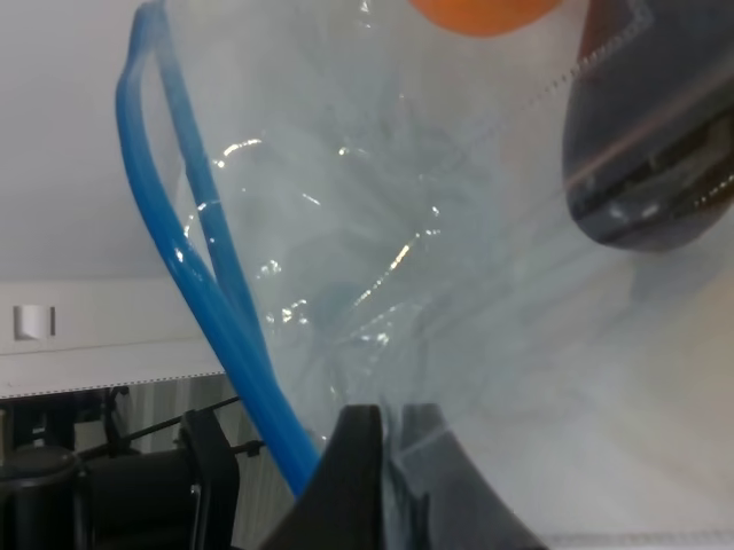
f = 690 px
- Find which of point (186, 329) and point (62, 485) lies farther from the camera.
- point (186, 329)
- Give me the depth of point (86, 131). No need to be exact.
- around 88 centimeters
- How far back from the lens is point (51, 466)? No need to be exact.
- around 56 centimeters
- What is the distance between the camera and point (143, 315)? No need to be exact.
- around 159 centimeters
